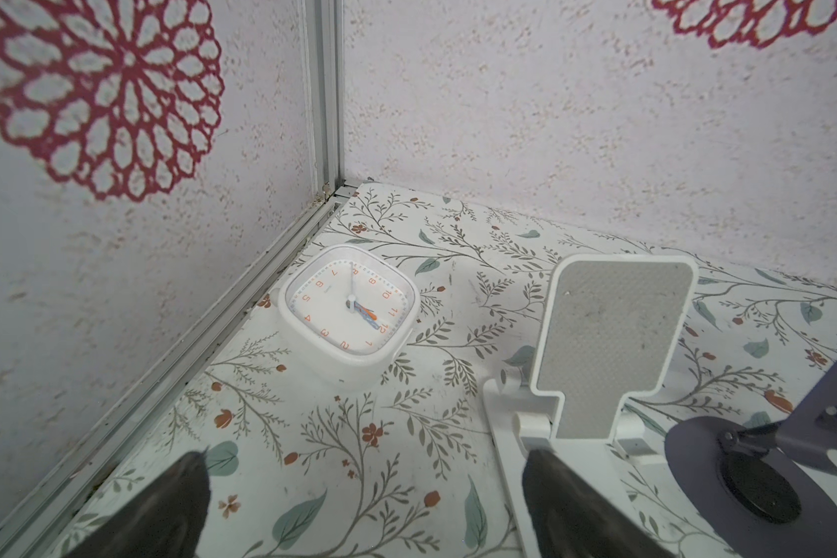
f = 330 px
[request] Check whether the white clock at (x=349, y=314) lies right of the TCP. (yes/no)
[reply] No.
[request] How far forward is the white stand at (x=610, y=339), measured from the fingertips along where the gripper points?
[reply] That'd be 6.0 centimeters.
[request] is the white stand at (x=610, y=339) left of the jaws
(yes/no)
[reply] No.
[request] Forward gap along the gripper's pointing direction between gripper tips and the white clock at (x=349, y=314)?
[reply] Estimated 13.6 centimeters.
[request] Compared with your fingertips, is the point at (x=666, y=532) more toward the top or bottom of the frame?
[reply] The point at (x=666, y=532) is nearer the bottom of the frame than the fingertips.
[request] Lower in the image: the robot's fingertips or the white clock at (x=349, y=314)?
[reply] The robot's fingertips are lower in the image.
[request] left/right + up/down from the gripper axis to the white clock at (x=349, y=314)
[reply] Move the gripper 1.9 centimeters left and 3.8 centimeters down.
